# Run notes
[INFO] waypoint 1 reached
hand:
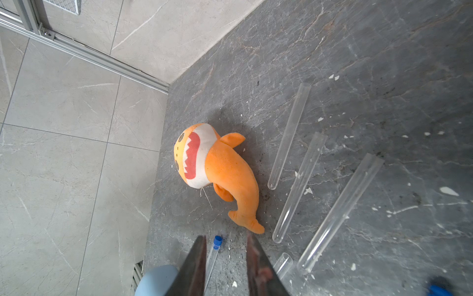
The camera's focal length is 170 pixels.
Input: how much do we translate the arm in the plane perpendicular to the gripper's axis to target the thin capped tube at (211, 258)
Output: 0.034 metres to the left / 0.249 metres down
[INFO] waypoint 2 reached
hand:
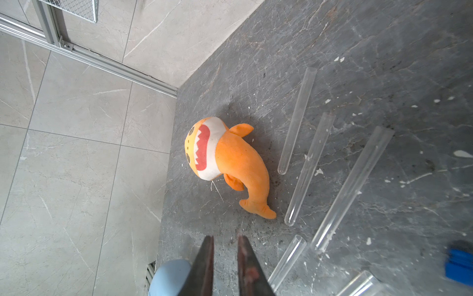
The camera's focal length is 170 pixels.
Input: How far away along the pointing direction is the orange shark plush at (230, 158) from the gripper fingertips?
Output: around 0.173 metres
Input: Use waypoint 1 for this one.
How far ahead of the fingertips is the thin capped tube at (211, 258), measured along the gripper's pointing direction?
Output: around 0.144 metres
